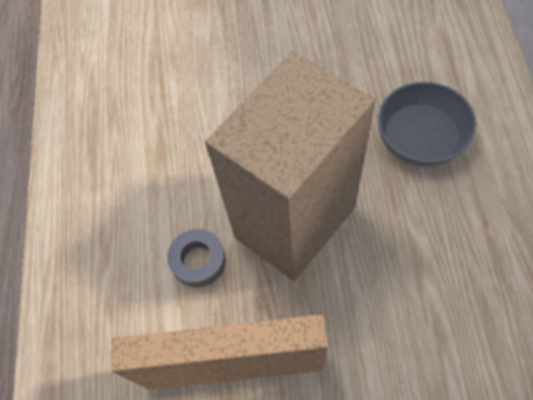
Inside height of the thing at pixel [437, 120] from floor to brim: 2.7cm
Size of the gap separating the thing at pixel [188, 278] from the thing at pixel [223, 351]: 7.4cm
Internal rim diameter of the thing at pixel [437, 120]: 10.2cm
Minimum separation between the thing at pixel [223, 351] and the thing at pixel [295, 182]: 6.8cm
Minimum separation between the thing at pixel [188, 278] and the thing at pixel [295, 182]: 1.7cm
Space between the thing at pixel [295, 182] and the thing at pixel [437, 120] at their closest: 6.8cm
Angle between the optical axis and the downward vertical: 28 deg
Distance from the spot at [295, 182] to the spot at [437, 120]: 30.8cm
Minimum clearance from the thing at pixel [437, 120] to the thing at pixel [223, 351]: 22.0cm
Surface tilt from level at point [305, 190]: 89 deg
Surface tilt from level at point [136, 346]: 0 deg
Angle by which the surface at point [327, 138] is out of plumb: 90 deg
